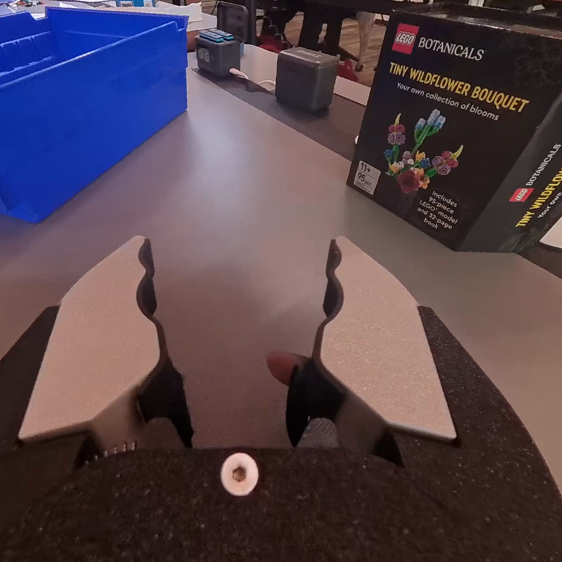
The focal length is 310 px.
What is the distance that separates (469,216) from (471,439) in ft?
0.673

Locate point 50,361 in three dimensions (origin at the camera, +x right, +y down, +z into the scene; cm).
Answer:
(-5.4, 1.8, 6.8)

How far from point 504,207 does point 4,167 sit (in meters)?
0.338

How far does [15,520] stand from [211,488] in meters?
0.028

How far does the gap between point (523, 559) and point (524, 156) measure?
0.208m

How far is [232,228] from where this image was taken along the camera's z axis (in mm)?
252

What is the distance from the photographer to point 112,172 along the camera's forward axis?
292mm

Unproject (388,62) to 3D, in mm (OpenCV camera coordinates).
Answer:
(73, -157, 221)

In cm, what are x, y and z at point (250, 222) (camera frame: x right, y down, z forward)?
(-2.9, -5.1, 25.8)

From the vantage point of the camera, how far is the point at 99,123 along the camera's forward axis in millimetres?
255

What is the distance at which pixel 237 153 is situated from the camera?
13.07 inches

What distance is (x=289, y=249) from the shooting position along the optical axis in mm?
241

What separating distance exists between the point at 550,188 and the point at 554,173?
0.012m

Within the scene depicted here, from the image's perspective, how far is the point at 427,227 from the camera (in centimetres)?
26.0

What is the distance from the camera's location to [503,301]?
0.226 m

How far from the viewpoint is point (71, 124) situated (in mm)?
228

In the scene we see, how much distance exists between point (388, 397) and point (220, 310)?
144 mm

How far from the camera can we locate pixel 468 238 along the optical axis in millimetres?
242
